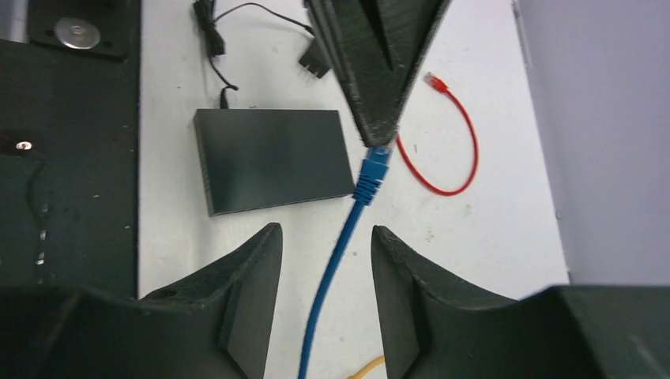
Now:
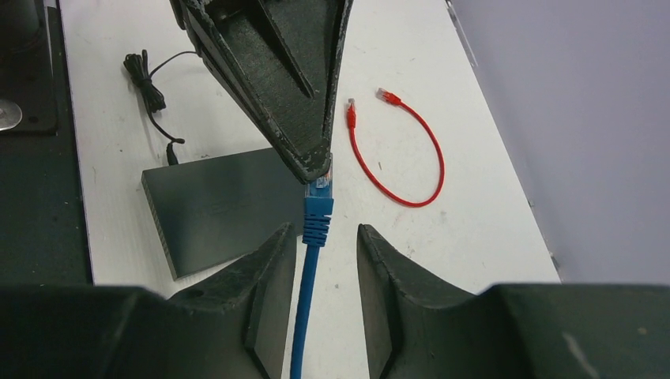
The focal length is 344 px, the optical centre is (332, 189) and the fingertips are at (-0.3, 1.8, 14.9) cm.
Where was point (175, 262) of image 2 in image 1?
[214, 199]
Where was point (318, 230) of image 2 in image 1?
[367, 190]
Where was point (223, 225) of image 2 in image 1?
[265, 173]
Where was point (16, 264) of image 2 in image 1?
[78, 172]
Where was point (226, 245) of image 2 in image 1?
[263, 193]
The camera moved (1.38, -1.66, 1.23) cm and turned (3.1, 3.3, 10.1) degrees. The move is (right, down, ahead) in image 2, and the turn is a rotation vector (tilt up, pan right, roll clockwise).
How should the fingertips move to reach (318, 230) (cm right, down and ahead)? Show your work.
Match in image 1: (367, 190)
Lens distortion: small
With the camera's turn undone = (367, 190) rotated by (-3.1, -3.3, -10.1) degrees = (348, 204)
Shift in x = 348 - 318 = 30 px
Pixels from centre = 348 - 332 = 16 px
Depth = (focal length · move right - pixels from centre · move ahead) / shift = (344 · 1.38 - 16 · 1.23) / 30 = (474.72 - 19.68) / 30 = 455.04 / 30 = 15.2 cm
Right of the camera = (x - centre x) · depth / focal length = (318 - 332) · 15.2 / 344 = -0.6 cm
Down from the camera = (y - centre y) · depth / focal length = (230 - 189) · 15.2 / 344 = 1.8 cm
From the fingertips = (right, down, depth) - fingertips = (-0.6, 1.8, 15.2) - (-0.3, 1.8, 14.9) = (-0.3, 0.0, 0.3) cm
Is that point where the fingertips would close? yes
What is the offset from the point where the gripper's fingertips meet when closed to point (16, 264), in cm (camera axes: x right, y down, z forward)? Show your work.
Match in image 1: (78, 172)
Lens distortion: small
With the camera's turn undone = (78, 172) rotated by (-3.1, -3.3, -10.1) degrees = (48, 239)
Shift in x = 48 - 16 = 32 px
Pixels from centre = 48 - 332 = -284 px
Depth = (focal length · move right - pixels from centre · move ahead) / shift = (344 · 1.38 - (-284) · 1.23) / 32 = (474.72 - (-349.32)) / 32 = 824.04 / 32 = 25.8 cm
Right of the camera ≈ -24.0 cm
Down from the camera ≈ 5.7 cm
From the fingertips = (right, down, depth) - fingertips = (-24.0, 5.7, 25.8) - (-0.3, 1.8, 14.9) = (-23.7, 3.9, 10.9) cm
Is that point where the fingertips would close? no
